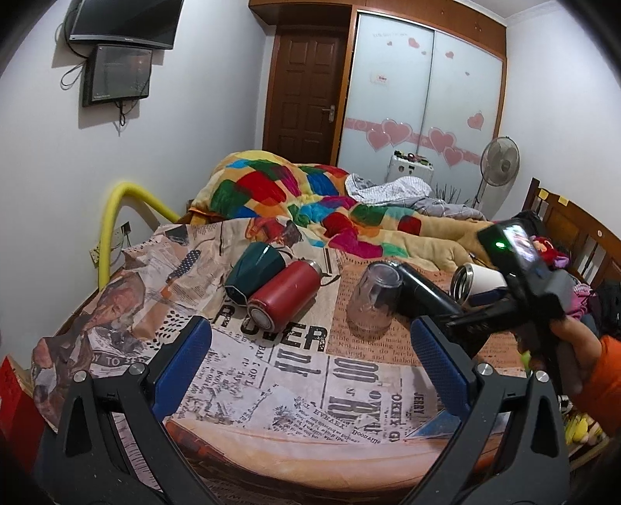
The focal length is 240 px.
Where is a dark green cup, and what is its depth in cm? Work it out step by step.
Pixel: (259, 263)
Edges: (227, 294), (275, 248)
Size in the image = sqrt((275 - 227)**2 + (294 - 248)**2) = 66 px
Real size ~ 9.9 cm
Depth = focal length * real size / size in the image = 240 * 9.9 / 66 = 36.0 cm
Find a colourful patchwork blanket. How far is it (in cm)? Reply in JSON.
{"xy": [257, 185], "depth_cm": 75.9}
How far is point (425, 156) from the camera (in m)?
1.902
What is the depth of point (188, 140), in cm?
144.1
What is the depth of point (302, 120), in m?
2.489
